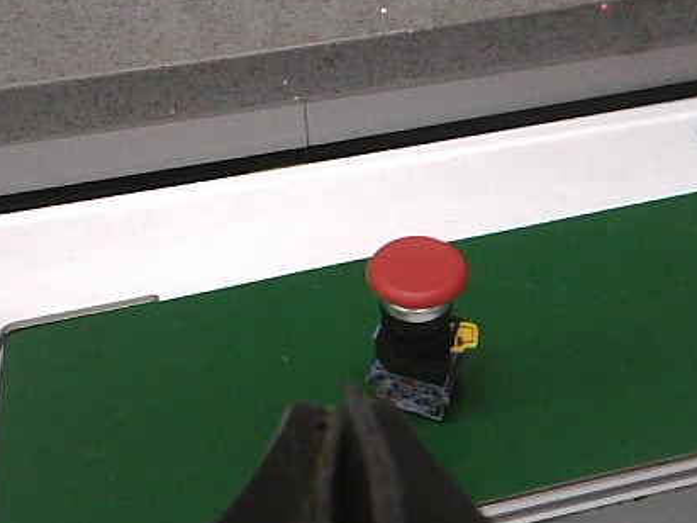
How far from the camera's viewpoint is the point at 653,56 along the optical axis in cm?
61.2

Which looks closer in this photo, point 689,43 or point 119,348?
point 119,348

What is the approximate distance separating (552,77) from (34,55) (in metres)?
0.358

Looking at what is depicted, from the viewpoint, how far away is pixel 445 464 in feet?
1.108

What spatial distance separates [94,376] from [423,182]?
28.3 cm

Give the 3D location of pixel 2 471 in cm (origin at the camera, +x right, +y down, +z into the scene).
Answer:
(-14.4, 8.7, 34.7)

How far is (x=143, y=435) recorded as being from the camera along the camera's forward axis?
35.7cm

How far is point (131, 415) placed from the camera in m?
0.365

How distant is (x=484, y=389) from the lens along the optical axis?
36.3cm

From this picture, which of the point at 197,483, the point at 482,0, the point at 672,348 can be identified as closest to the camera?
the point at 197,483

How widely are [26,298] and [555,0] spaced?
0.395 m

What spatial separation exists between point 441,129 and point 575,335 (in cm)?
27.1

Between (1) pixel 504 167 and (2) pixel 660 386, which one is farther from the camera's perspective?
(1) pixel 504 167

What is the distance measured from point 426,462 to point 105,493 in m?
0.272

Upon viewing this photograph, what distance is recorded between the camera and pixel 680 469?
1.100ft

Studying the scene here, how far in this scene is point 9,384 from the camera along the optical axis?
0.381m

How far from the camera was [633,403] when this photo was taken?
13.92 inches

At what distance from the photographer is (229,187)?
59.0cm

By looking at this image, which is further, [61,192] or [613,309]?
[61,192]

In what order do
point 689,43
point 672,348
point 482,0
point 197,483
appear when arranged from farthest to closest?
point 689,43, point 482,0, point 672,348, point 197,483

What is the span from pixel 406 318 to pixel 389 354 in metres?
0.026

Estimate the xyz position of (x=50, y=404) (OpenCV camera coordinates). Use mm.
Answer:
(-134, 64, 371)

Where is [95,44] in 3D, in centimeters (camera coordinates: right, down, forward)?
(-16.8, -14.4, 55.3)
